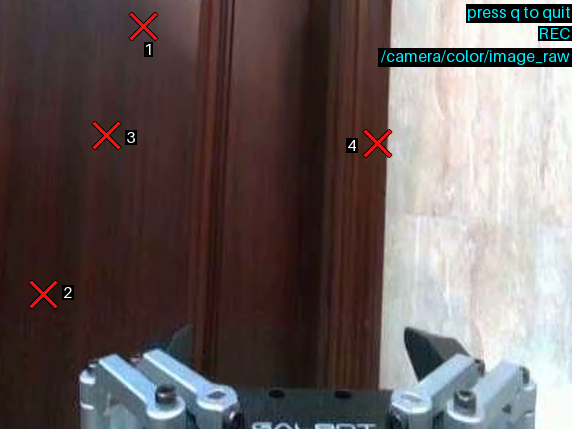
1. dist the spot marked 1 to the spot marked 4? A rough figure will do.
33 cm.
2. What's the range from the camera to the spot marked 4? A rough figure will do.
54 cm.
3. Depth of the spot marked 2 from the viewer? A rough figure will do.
57 cm.
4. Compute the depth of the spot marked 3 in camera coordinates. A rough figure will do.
59 cm.
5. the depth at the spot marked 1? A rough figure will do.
59 cm.
